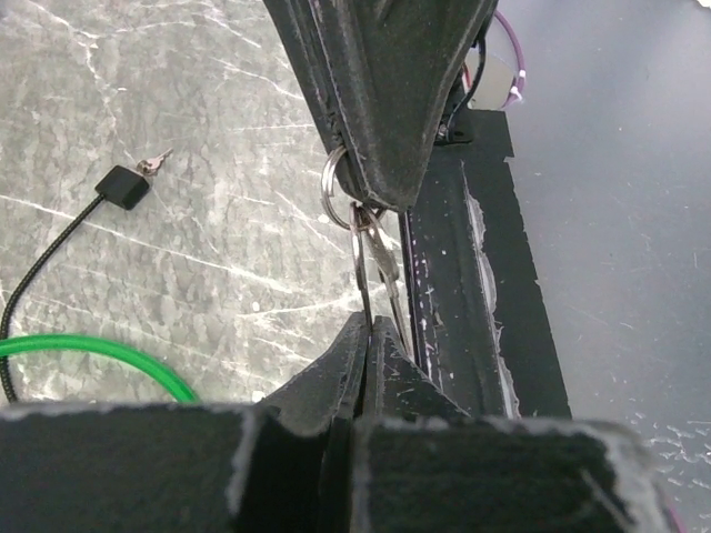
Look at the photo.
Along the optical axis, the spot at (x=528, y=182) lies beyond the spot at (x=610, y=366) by 3 inches.
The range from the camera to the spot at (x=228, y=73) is 21 inches.
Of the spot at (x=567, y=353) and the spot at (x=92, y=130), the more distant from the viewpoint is the spot at (x=92, y=130).
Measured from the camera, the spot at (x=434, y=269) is 18 inches away.
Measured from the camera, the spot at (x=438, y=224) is 18 inches away.
